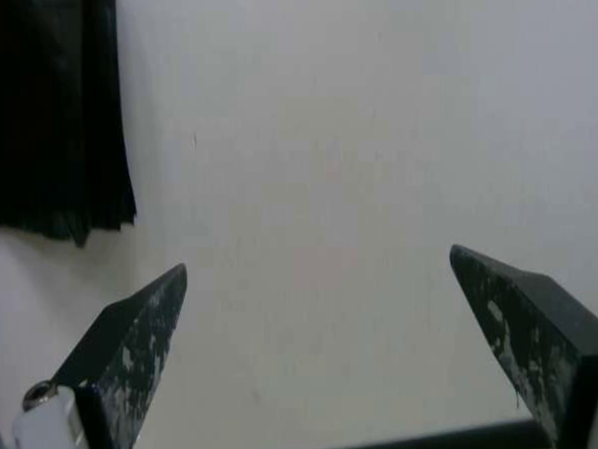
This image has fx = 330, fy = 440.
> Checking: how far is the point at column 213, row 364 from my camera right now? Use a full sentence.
From the lens, the point at column 213, row 364 is about 0.492 meters away.
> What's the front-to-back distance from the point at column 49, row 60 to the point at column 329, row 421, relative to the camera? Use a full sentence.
How much farther the point at column 329, row 421 is than the point at column 49, row 60 from the camera: 0.228 meters.
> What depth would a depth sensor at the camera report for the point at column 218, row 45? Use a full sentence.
In camera coordinates, the point at column 218, row 45 has a depth of 0.393 meters.
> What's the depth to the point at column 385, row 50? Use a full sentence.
The camera depth at the point at column 385, row 50 is 0.423 meters.
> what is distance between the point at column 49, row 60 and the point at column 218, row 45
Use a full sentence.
Going straight from the point at column 49, row 60 to the point at column 218, row 45 covers 0.173 meters.
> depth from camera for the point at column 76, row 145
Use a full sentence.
The z-distance from the camera to the point at column 76, row 145 is 0.341 meters.
